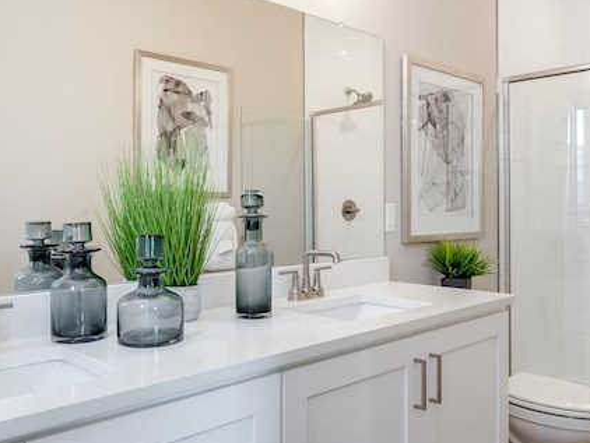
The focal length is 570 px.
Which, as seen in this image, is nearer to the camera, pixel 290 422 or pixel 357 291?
pixel 290 422

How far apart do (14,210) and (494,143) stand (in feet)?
7.45

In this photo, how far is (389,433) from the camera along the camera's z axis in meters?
1.39

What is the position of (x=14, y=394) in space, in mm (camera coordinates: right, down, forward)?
(-533, 330, 1099)

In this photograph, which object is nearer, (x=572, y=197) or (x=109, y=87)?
(x=109, y=87)

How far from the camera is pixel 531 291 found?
2.94 meters

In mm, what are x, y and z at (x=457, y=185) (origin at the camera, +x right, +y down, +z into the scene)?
(742, -166, 2565)

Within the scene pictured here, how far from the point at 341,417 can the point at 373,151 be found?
1.17 meters

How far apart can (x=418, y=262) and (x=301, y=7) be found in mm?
1129

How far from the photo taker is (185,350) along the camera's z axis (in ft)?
3.74

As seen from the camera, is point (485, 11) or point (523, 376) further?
point (485, 11)

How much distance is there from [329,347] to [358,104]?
45.3 inches

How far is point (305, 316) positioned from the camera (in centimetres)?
149

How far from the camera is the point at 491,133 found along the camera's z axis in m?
2.80

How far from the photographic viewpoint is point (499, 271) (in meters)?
2.84

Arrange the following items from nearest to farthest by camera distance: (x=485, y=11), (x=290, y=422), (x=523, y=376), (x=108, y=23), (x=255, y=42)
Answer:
(x=290, y=422) < (x=108, y=23) < (x=255, y=42) < (x=523, y=376) < (x=485, y=11)

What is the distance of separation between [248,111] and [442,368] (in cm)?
94

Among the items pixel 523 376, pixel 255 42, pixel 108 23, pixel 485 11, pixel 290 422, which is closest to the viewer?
pixel 290 422

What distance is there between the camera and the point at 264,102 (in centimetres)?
177

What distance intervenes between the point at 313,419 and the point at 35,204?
0.77 meters

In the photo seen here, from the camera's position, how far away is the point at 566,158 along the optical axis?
2986mm

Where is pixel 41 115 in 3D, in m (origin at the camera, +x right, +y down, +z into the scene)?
(-0.57, -0.24, 1.30)

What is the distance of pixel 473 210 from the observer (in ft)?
8.71
